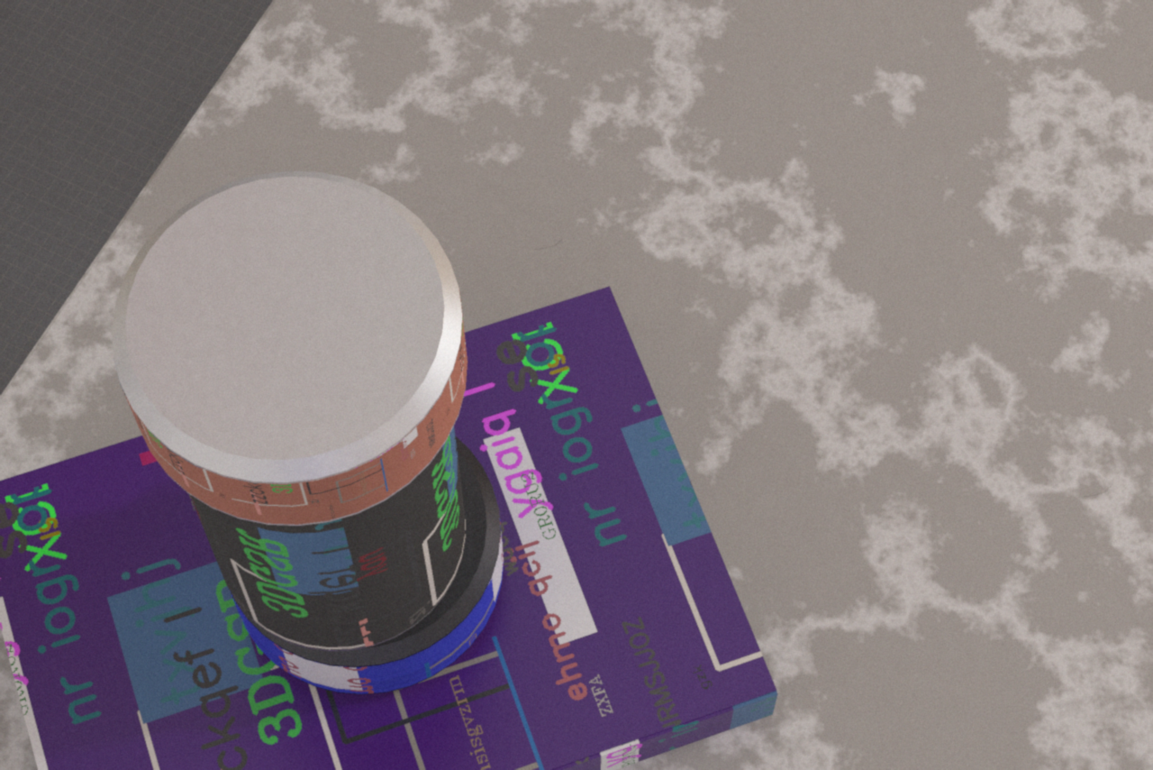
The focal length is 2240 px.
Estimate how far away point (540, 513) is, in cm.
71.2
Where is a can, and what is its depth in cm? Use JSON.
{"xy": [292, 347], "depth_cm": 53.6}
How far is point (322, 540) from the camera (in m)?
0.574
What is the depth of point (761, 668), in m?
0.690
